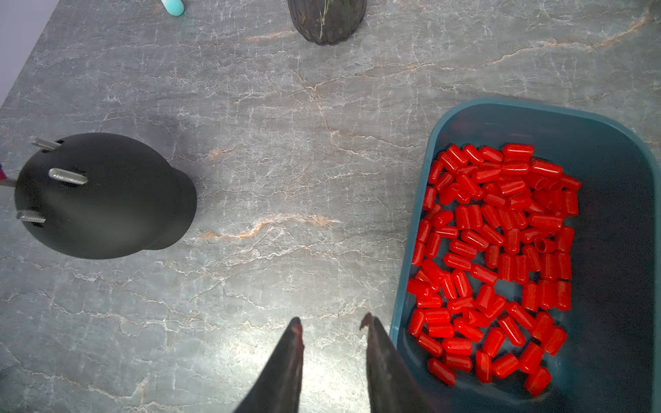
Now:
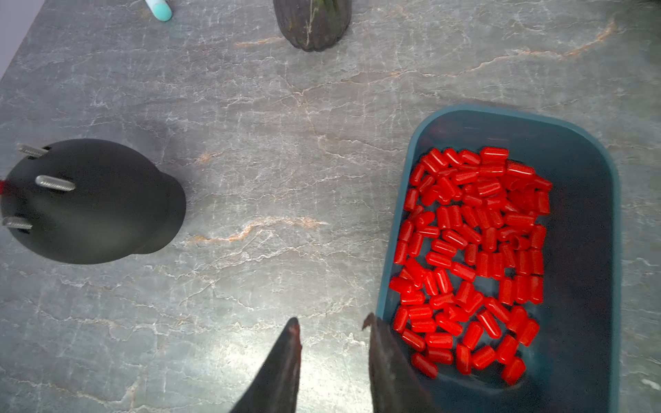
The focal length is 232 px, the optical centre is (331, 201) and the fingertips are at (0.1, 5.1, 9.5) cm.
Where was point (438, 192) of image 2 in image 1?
[457, 190]
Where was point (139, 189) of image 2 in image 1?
[151, 183]
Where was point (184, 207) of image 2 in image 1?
[195, 203]
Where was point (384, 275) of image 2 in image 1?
[400, 277]
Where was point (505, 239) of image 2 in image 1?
[529, 241]
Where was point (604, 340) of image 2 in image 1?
[643, 352]
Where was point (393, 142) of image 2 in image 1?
[409, 138]
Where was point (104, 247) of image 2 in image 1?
[116, 242]
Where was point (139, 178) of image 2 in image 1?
[151, 173]
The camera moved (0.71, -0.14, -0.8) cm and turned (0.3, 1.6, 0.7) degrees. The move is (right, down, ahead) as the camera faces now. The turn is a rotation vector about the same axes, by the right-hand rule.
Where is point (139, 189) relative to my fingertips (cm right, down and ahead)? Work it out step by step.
Same point in image 1: (151, 183)
Lens distortion: small
Corrected for the turn = (151, 183) rotated by (-0.3, -1.6, -0.7) degrees = (140, 186)
Parallax in y = 186 - 189 = -3 px, too small to triangulate
Estimated depth ≈ 22.4 cm
Right of the camera ≈ -18.6 cm
Down from the camera ≈ -1.0 cm
Offset = (right, down, depth) - fingertips = (-18.6, -1.0, 22.4) - (0.1, 5.1, 9.5) = (-18.7, -6.1, 12.9) cm
Between the fingers? no
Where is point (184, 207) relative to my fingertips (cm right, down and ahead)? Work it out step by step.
Same point in image 1: (195, 203)
Lens distortion: small
Corrected for the turn = (195, 203) rotated by (-0.3, -1.6, -0.7) degrees = (186, 206)
Parallax in x = 186 - 184 = 2 px, too small to triangulate
Estimated depth ≈ 28.7 cm
Right of the camera = (x - centre x) × depth / focal length = (184 - 331) × 28.7 / 232 = -18.2 cm
Down from the camera = (y - centre y) × depth / focal length = (207 - 201) × 28.7 / 232 = 0.7 cm
Offset = (right, down, depth) - fingertips = (-18.2, 0.7, 28.7) - (0.1, 5.1, 9.5) = (-18.3, -4.4, 19.2) cm
Between the fingers? no
